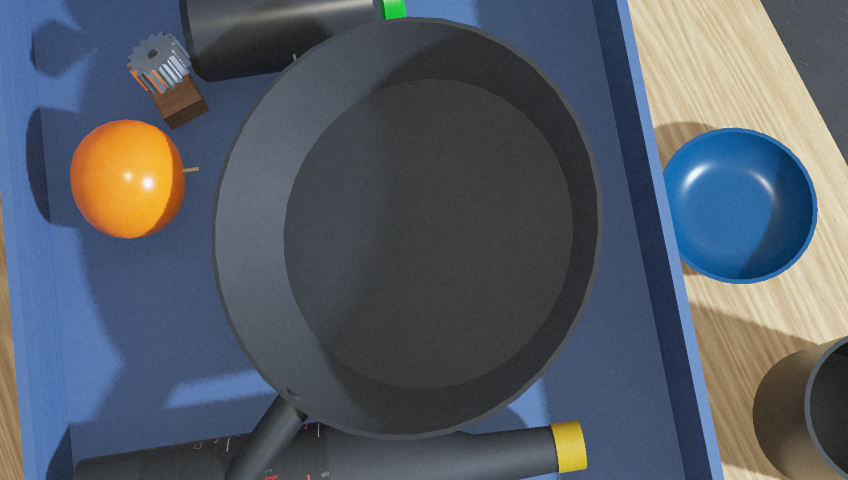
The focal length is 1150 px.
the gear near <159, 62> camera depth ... 71.1 cm
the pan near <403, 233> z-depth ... 68.8 cm
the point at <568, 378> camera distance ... 74.4 cm
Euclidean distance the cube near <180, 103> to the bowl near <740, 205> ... 37.8 cm
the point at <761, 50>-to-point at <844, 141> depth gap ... 68.4 cm
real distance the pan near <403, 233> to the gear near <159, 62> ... 18.7 cm
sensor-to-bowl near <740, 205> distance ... 76.5 cm
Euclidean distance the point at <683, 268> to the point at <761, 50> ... 16.4 cm
